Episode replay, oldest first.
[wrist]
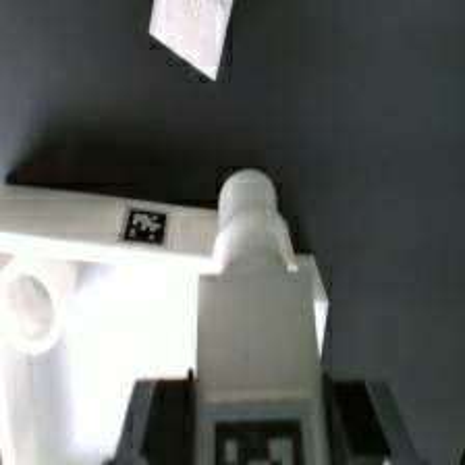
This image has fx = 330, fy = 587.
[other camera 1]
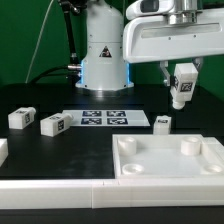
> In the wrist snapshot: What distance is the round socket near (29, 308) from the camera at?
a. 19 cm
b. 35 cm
a
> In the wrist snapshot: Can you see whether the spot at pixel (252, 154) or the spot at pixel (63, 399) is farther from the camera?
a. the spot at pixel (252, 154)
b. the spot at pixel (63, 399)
b
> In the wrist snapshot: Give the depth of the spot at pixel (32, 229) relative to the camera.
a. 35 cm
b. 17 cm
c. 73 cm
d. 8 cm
b
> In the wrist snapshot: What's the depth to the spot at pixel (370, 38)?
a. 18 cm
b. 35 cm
a
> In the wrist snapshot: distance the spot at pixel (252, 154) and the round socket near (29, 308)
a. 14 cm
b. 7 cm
a
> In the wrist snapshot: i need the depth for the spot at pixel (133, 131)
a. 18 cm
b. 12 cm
a
